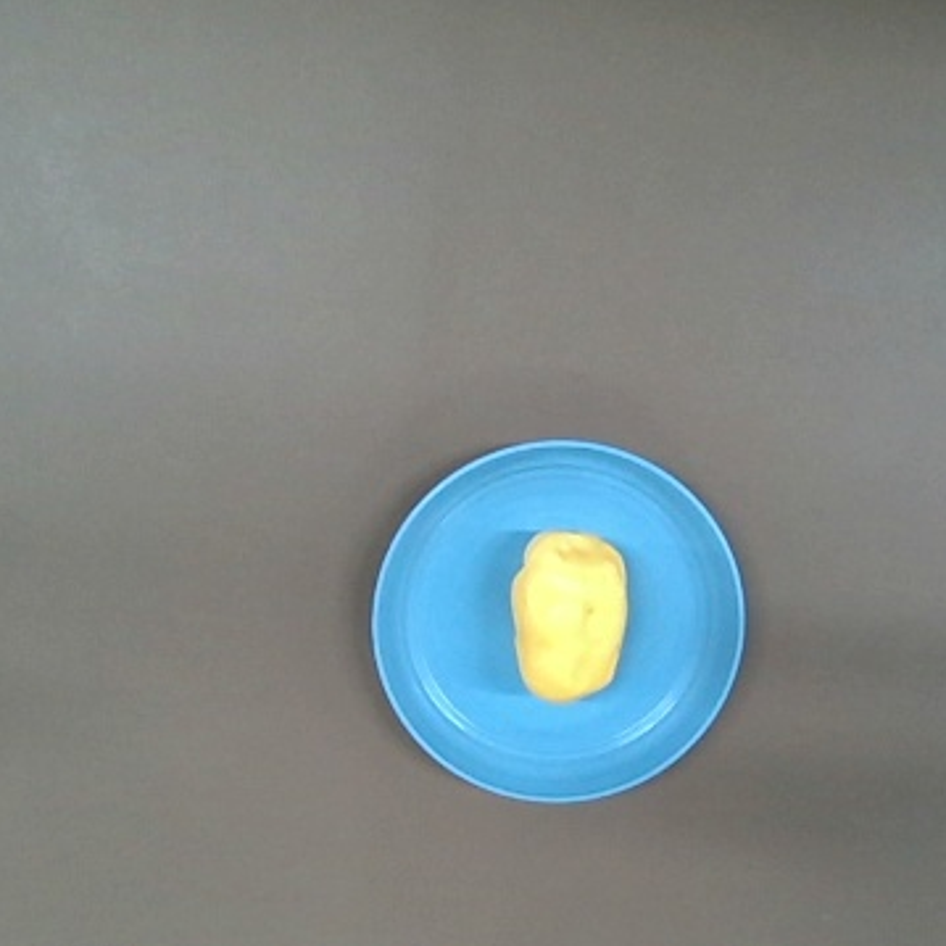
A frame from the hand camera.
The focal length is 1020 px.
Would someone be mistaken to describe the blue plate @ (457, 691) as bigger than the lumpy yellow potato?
no
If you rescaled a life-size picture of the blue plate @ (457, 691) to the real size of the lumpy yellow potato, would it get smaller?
yes
